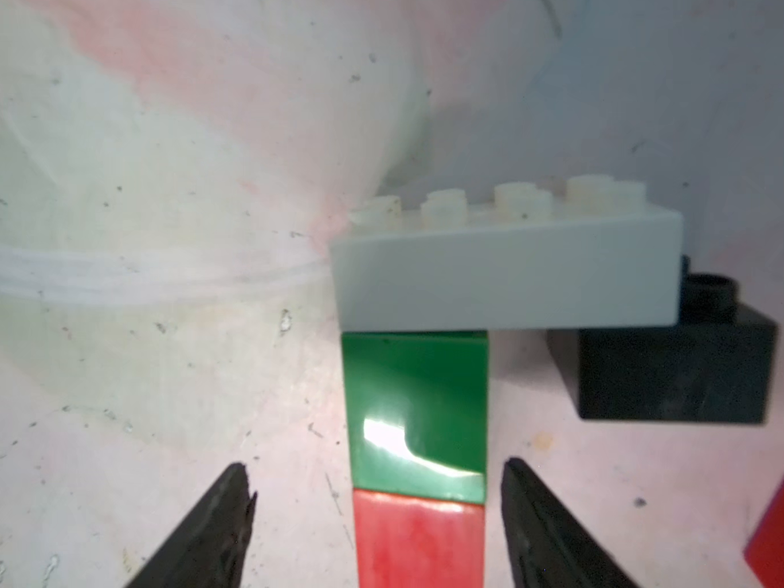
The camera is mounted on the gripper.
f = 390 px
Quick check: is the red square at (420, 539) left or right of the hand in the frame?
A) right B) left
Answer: A
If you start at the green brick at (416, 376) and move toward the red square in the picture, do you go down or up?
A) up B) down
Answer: B
